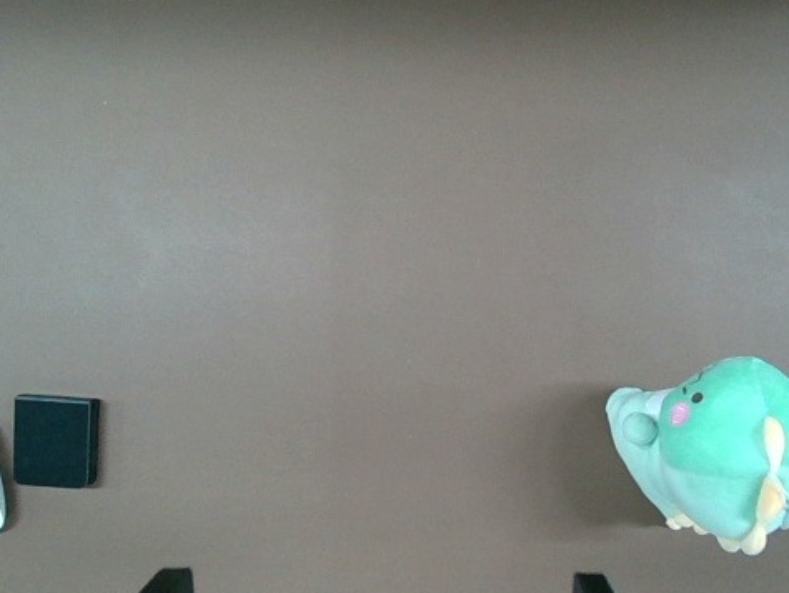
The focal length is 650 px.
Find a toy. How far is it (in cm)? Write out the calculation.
Pixel: (721, 450)
Endpoints: (699, 372), (749, 553)
Span in pixels = sqrt((749 - 699)^2 + (553 - 372)^2) = 188 px
Real span: about 12.5 cm
Depth = focal length * real span / span in pixels = 650 * 12.5 / 188 = 43.2 cm
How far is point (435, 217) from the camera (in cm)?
59.1
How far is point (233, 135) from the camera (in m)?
0.59
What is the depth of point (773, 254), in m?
0.58
